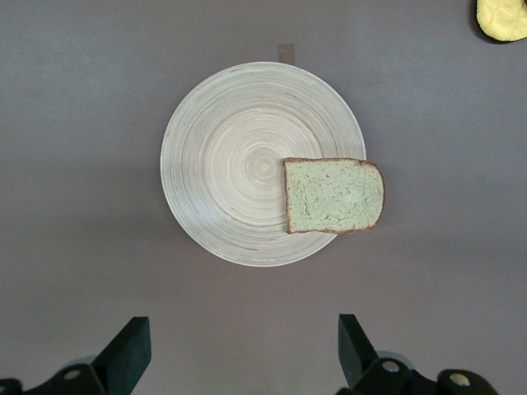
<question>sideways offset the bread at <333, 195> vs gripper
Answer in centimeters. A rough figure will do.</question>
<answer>Right by 11 cm</answer>
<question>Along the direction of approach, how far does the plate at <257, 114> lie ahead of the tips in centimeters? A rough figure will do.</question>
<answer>32 cm</answer>
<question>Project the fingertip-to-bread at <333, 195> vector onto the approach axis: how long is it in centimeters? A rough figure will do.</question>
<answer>30 cm</answer>
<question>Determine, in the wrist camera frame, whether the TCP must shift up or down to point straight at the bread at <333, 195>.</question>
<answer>Up</answer>
